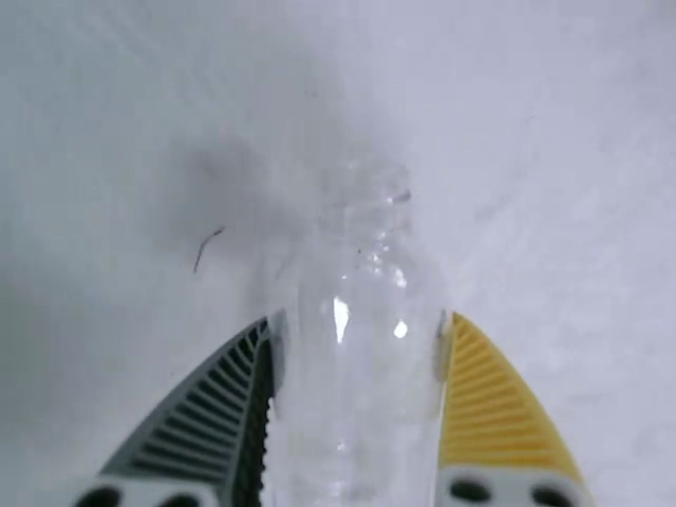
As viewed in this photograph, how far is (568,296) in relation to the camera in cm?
14.8

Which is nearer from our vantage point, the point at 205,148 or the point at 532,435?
the point at 532,435

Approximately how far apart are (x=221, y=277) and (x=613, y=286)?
0.393ft

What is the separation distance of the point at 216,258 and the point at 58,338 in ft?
0.162

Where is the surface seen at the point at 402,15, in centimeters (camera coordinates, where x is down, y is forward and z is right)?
(-6.8, 13.6, 1.8)

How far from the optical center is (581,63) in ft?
0.466

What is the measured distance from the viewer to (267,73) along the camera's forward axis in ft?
0.439

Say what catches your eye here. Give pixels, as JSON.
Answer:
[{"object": "clear bottle", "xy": [364, 255]}]

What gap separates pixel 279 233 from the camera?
13.8cm

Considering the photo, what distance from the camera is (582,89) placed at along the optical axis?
143 millimetres

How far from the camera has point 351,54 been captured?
0.445 ft

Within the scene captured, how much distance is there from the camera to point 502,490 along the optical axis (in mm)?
84

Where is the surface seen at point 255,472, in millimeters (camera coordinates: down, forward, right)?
(46, 102, -18)

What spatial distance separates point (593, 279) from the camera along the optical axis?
0.148 metres

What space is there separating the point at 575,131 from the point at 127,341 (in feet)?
0.477

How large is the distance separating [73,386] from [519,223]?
13.9cm

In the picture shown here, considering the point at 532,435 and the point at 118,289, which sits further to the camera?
the point at 118,289
